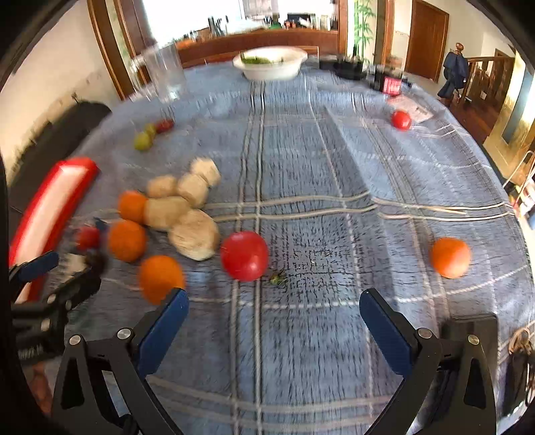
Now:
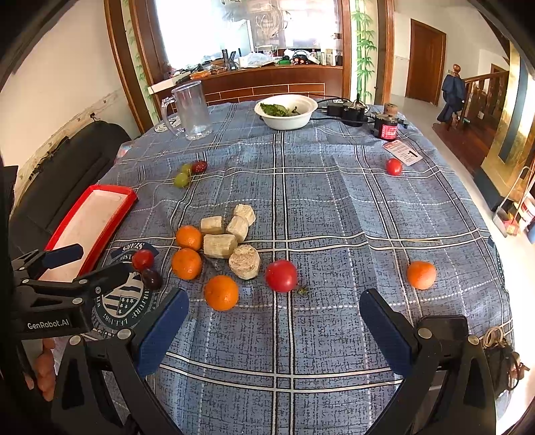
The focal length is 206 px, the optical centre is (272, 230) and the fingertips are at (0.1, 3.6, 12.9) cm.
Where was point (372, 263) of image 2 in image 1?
[383, 237]
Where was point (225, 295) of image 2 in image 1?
[162, 281]
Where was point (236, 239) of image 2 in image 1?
[188, 203]
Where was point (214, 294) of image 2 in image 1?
[149, 280]
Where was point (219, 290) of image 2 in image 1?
[154, 275]
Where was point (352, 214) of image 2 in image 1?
[351, 168]
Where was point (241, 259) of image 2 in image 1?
[186, 231]
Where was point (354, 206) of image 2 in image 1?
[355, 159]
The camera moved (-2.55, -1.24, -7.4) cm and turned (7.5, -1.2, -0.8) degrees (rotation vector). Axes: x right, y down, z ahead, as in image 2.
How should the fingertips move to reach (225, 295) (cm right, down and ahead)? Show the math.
Match in image 1: (162, 281)
Lens distortion: too large to triangulate
Depth ≈ 18.5 cm
Right of the camera ≈ -4.5 cm
Down from the camera ≈ 6.2 cm
From the fingertips = (right, down, depth) - fingertips = (-4.5, 6.2, 18.5) - (0.1, 3.6, 12.9) = (-4.6, 2.6, 5.6) cm
Between the fingers? no
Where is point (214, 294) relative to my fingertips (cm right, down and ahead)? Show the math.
Match in image 1: (149, 280)
Lens distortion: too large to triangulate
Depth ≈ 18.5 cm
Right of the camera ≈ -5.6 cm
Down from the camera ≈ 6.2 cm
From the fingertips = (right, down, depth) - fingertips = (-5.6, 6.2, 18.5) - (0.1, 3.6, 12.9) = (-5.7, 2.6, 5.6) cm
Between the fingers? no
